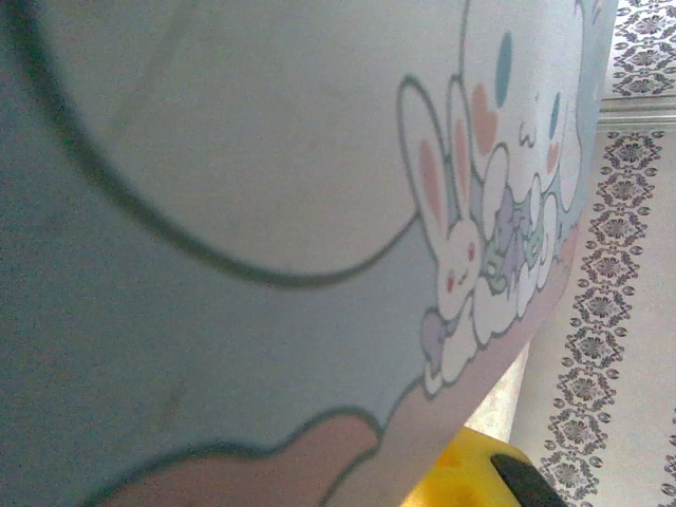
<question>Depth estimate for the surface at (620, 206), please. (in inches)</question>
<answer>roughly 24.1 inches</answer>
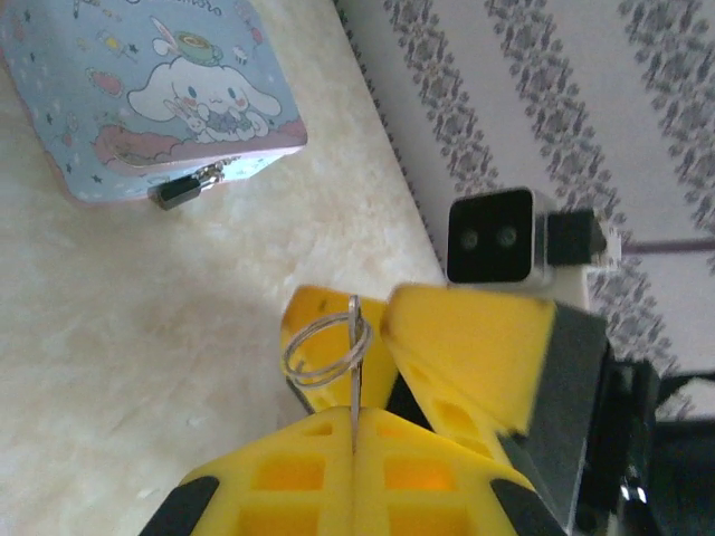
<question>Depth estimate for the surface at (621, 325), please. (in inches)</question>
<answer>roughly 23.9 inches</answer>
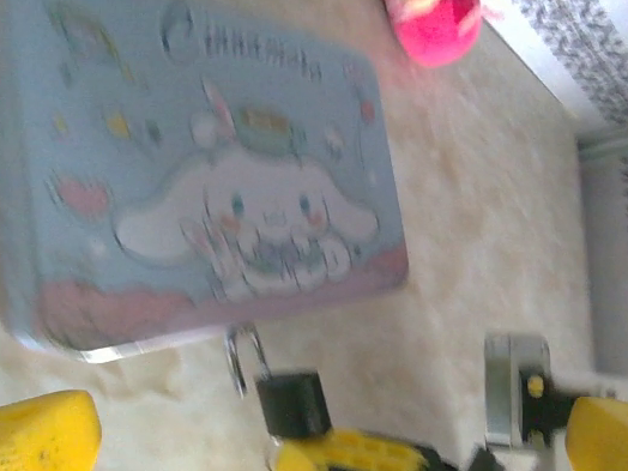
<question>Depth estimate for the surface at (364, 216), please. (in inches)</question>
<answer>roughly 9.2 inches</answer>
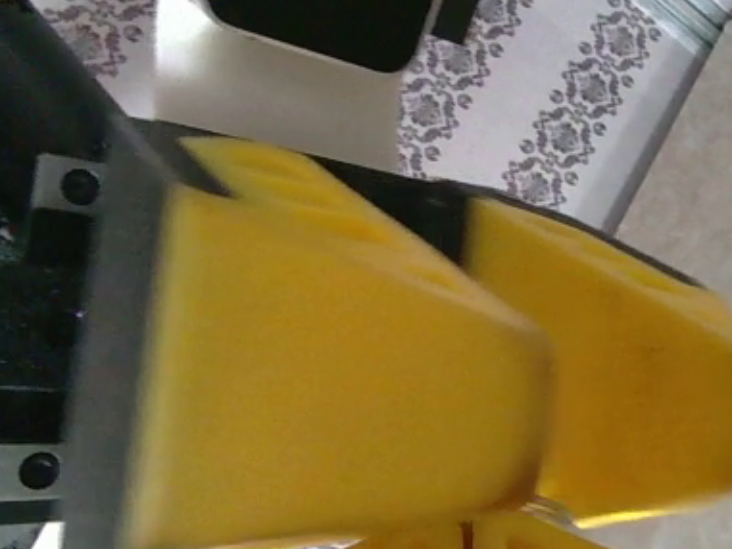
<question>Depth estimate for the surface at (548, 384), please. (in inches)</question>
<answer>roughly 2.5 inches</answer>
